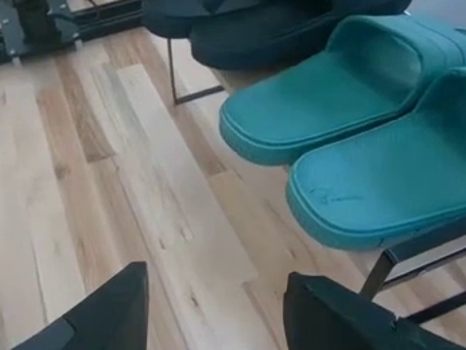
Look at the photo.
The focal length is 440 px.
Sweeping your eyes left to right across the picture, which one do you see second, the dark slide seen at (x=272, y=34) or the teal slide seen at (x=358, y=85)?
Options: the dark slide | the teal slide
-> the teal slide
Turning the picture a quarter turn clockwise, is the teal slide seen at (x=358, y=85) then above or below the dark slide seen at (x=272, y=34)?
Options: below | above
-> below
